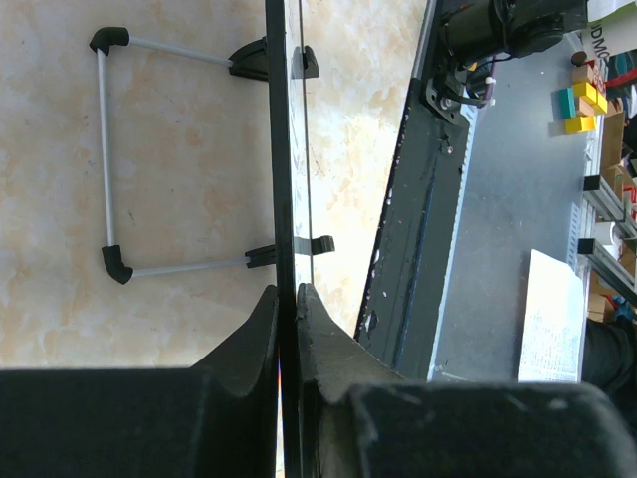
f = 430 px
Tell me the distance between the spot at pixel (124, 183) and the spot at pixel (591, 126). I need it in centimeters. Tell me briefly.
Roughly 83.0 cm.

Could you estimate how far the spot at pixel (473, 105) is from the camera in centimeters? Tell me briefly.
Estimated at 56.3 cm.

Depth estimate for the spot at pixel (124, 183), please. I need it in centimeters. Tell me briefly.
About 26.6 cm from the camera.

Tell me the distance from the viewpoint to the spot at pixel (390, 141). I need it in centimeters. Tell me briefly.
45.2 cm, roughly.

